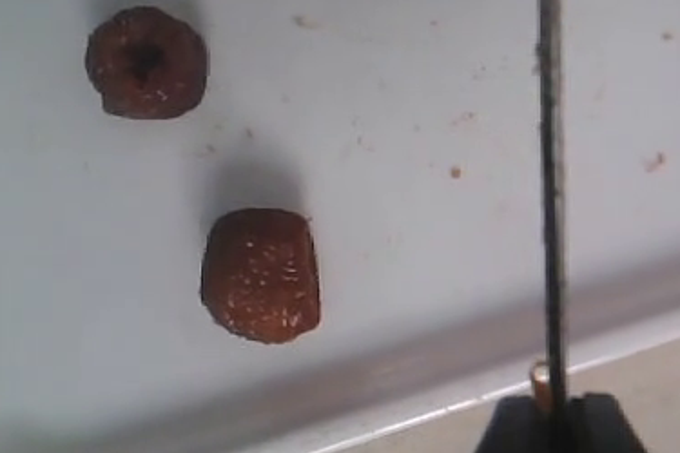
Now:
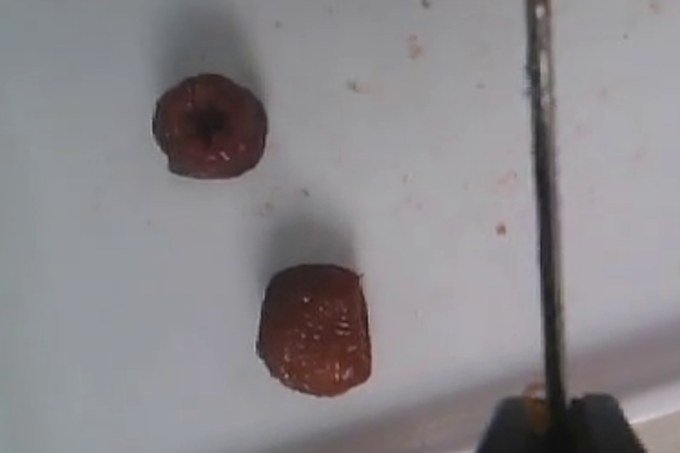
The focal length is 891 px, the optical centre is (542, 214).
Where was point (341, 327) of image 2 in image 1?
[288, 272]
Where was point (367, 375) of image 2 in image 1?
[316, 321]
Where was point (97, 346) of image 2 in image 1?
[31, 293]
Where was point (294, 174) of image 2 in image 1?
[237, 114]
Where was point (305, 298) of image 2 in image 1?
[249, 242]
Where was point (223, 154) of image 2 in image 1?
[161, 93]
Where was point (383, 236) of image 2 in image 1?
[332, 178]
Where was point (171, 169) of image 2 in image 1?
[105, 108]
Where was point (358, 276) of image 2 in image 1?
[306, 220]
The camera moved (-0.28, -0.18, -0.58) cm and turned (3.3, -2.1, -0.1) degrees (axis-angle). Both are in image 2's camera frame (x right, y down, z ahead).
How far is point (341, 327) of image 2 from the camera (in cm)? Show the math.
Same point in image 1: (288, 272)
Lens distortion: small
With the camera's turn undone = (288, 272) rotated by (-3.3, 2.1, 0.1) degrees = (322, 323)
Disparity in x = 322 - 341 = -19 px
Pixels from centre = 322 - 542 = -220 px
Depth = (focal length * move right - pixels from centre * move ahead) / disparity = (891 * (-0.28) - (-220) * (-0.58)) / (-19) = (-249.48 - 127.6) / (-19) = -377.08 / (-19) = 19.8 cm
